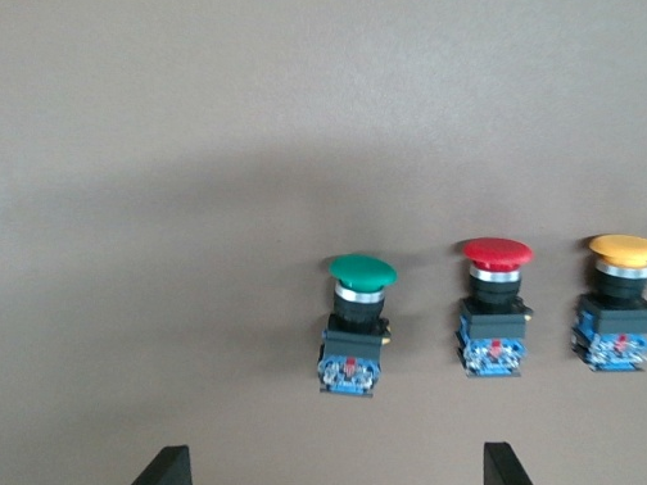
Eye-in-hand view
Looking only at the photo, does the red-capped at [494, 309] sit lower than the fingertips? no
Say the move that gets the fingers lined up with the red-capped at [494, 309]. right by 3 inches / up by 1 inch
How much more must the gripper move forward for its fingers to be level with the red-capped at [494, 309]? 5 inches
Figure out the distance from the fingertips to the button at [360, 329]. 5 inches
